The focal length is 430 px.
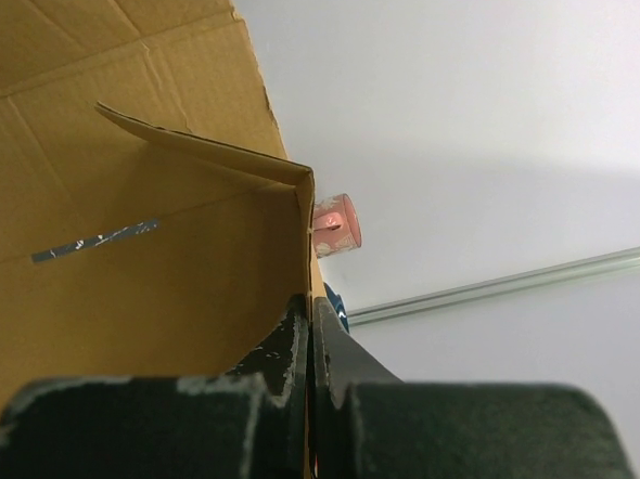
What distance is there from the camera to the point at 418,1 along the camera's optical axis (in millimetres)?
579

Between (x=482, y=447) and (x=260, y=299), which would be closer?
(x=482, y=447)

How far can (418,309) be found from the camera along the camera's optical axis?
874 mm

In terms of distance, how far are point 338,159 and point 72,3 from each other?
599 mm

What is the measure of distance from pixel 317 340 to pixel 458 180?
2.248ft

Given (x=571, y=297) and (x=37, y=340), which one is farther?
(x=571, y=297)

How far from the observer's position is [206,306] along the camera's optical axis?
0.579ft

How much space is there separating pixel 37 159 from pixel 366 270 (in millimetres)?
729

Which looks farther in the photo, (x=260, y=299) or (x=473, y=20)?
(x=473, y=20)

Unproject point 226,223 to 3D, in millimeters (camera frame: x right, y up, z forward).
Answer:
(-38, 6, 173)

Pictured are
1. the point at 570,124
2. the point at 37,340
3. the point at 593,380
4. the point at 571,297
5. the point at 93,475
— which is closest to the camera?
the point at 93,475

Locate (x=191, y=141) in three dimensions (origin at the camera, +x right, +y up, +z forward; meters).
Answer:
(-0.048, 0.036, 0.158)

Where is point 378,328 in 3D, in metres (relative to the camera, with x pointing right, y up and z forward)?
(0.120, -0.185, 0.877)

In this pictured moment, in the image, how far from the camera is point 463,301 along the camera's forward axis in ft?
2.796

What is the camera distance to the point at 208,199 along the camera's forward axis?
172mm

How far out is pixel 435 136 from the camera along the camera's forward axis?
0.688 metres

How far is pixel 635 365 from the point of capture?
0.704m

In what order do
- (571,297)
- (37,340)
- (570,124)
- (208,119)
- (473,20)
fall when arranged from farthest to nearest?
(571,297), (570,124), (473,20), (37,340), (208,119)

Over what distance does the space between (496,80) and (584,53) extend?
0.118m

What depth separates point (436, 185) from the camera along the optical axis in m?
0.739

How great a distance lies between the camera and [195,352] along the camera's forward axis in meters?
0.177

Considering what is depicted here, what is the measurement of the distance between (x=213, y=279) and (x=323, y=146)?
0.565 m

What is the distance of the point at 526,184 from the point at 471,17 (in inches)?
11.46
